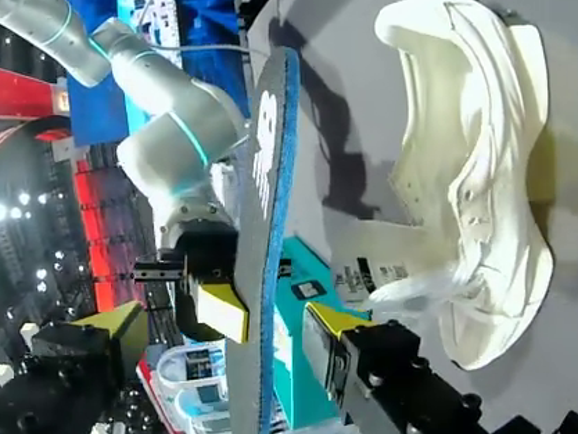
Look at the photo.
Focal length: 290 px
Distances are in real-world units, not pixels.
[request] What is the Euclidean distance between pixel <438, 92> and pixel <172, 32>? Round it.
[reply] Just about 230 cm.
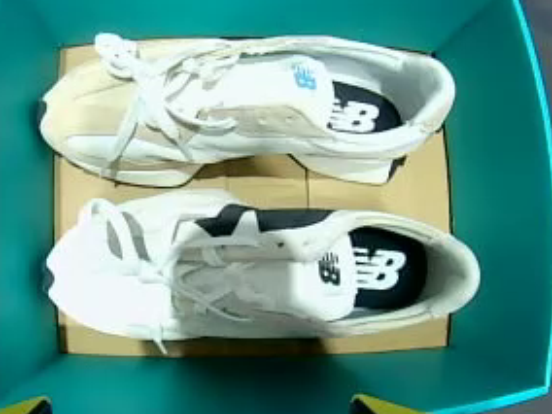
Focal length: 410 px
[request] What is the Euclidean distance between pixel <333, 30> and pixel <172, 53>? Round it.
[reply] Just about 16 cm.
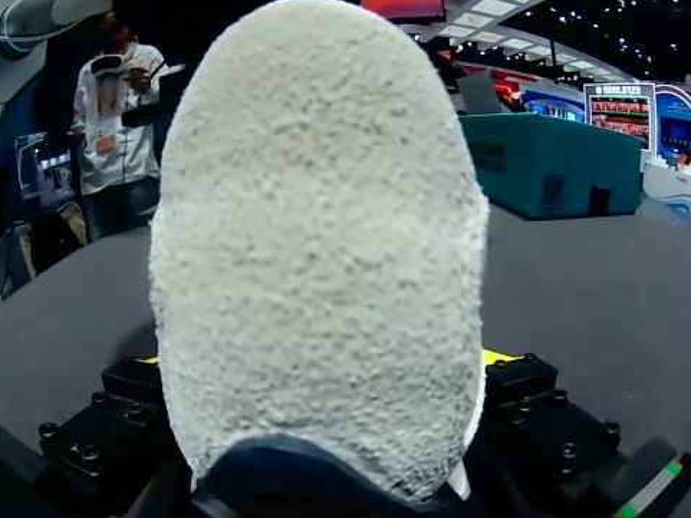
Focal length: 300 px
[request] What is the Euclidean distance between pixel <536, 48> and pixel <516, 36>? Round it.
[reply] Just about 62 cm.
